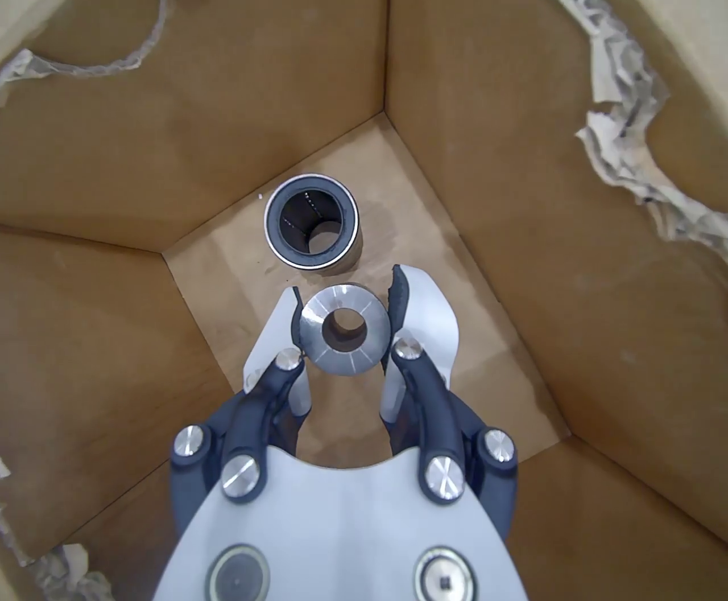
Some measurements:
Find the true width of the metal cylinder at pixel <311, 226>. 5 centimetres
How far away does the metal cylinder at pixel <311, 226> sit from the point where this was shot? 20 centimetres
